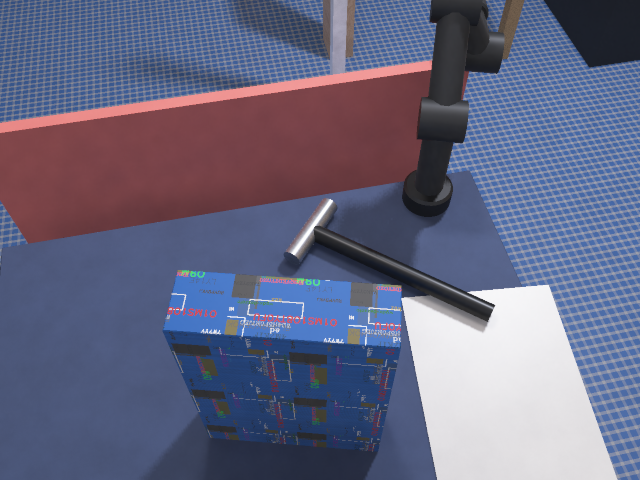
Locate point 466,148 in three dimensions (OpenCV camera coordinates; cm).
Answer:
(51.6, -32.2, 228.7)

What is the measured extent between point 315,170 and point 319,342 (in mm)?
586

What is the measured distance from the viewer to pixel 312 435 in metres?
0.741

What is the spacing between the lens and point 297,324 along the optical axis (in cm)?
55.5

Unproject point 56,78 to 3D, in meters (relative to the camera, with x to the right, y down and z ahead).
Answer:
(-1.017, -0.624, 2.508)

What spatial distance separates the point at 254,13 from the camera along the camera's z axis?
2736mm

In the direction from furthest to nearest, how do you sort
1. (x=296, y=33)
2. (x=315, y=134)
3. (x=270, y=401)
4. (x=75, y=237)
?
(x=296, y=33)
(x=315, y=134)
(x=75, y=237)
(x=270, y=401)

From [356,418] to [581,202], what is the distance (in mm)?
1706

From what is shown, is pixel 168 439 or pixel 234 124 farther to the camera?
pixel 234 124

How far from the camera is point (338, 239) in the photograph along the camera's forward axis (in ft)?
3.000

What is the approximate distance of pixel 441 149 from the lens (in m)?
0.869

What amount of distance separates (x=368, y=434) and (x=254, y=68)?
6.698ft

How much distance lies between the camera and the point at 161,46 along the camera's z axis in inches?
102.96

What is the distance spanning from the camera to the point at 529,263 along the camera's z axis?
79.06 inches

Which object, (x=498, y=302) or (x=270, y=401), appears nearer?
(x=270, y=401)

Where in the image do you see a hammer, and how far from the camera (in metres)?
(379,262), 0.894 metres

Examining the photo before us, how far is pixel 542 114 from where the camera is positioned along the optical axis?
2382mm

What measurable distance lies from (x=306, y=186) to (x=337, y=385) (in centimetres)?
55.9
